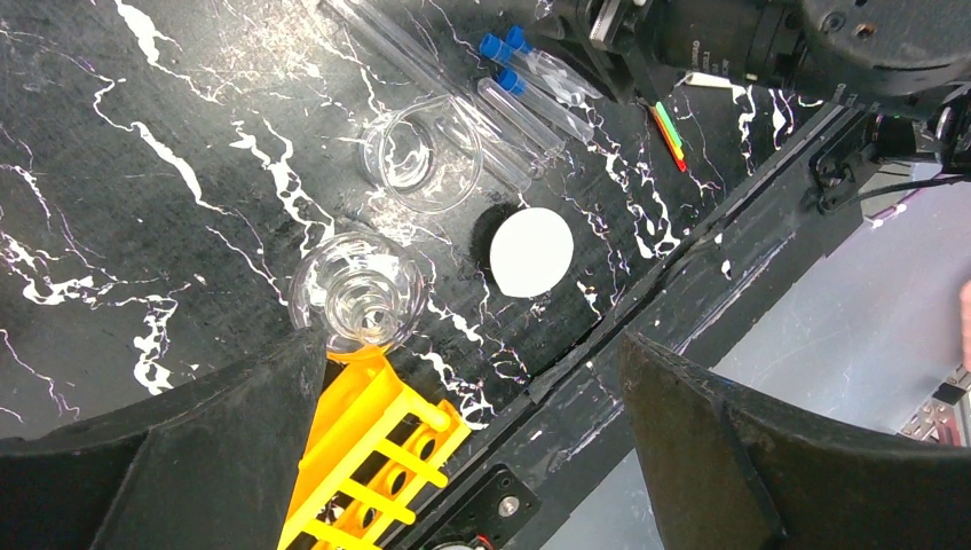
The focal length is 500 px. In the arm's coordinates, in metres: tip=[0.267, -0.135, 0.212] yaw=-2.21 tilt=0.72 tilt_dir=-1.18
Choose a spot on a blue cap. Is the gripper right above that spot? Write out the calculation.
Blue cap: pixel (511, 83)
Where the gripper would land: (349, 232)
Offset right in the picture: about 0.111 m
Offset up in the picture: about 0.094 m
Picture right, in the arm's axes = (cos(yaw), sin(yaw)) = (cos(-2.21), sin(-2.21)) = (-0.597, -0.803)
Picture up, in the arm's axes = (-sin(yaw), cos(yaw)) = (0.803, -0.597)
Move = offset right * picture right + offset up * picture up = 0.111 * (-0.597, -0.803) + 0.094 * (0.803, -0.597) = (0.009, -0.145) m
New position = tip + move = (0.267, -0.135) + (0.009, -0.145) = (0.276, -0.280) m
Length of the move = sqrt(0.009^2 + (-0.145)^2) = 0.145 m
Lined up (within 0.02 m)? 0.145 >= 0.02, so no
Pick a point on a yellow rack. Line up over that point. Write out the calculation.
Yellow rack: pixel (365, 403)
Where the gripper would land: (349, 232)
Offset right in the picture: about -0.006 m (as if seen from straight overhead; perspective puts the point's pixel right of the landing spot)
Offset up in the picture: about -0.096 m
Picture right, in the arm's axes = (cos(yaw), sin(yaw)) = (cos(-2.21), sin(-2.21)) = (-0.597, -0.803)
Picture up, in the arm's axes = (-sin(yaw), cos(yaw)) = (0.803, -0.597)
Move = offset right * picture right + offset up * picture up = -0.006 * (-0.597, -0.803) + (-0.096) * (0.803, -0.597) = (-0.074, 0.062) m
New position = tip + move = (0.267, -0.135) + (-0.074, 0.062) = (0.193, -0.073) m
Length of the move = sqrt((-0.074)^2 + 0.062^2) = 0.097 m
Already lined up (within 0.02 m)? 0.097 >= 0.02, so no
